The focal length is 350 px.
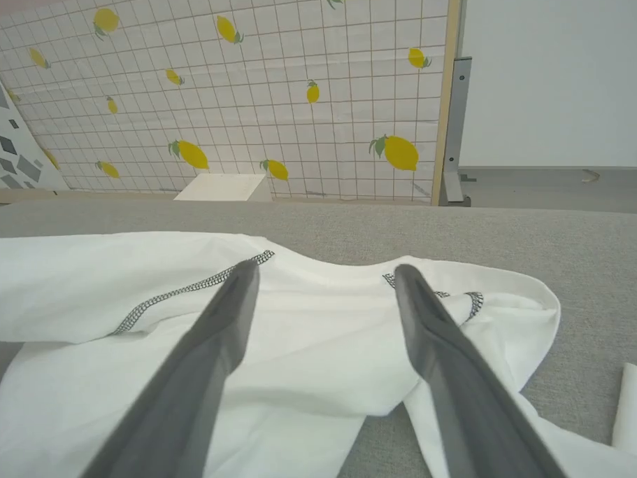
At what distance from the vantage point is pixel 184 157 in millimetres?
1008

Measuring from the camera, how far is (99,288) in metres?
0.227

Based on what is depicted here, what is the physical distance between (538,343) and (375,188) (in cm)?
73.3

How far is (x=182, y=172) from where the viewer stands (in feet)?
3.429

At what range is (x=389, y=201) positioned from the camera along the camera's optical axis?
3.029 ft

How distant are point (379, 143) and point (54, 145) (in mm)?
1053

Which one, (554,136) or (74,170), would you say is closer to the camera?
(554,136)

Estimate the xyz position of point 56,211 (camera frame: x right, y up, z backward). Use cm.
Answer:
(-38.6, 4.0, -49.7)

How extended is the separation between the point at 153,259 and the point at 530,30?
952 mm

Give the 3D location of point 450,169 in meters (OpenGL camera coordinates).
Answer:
(0.389, 0.203, -1.014)

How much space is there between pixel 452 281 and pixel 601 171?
0.980 metres

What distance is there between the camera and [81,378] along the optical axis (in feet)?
0.682

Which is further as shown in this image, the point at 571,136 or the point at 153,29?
the point at 571,136

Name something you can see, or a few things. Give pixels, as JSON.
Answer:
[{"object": "garment", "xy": [300, 354]}]

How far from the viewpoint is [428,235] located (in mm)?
343

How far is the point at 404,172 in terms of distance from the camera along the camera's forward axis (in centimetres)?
87.1

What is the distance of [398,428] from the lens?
20.0cm

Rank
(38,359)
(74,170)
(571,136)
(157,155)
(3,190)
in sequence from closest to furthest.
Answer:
(38,359)
(571,136)
(157,155)
(74,170)
(3,190)
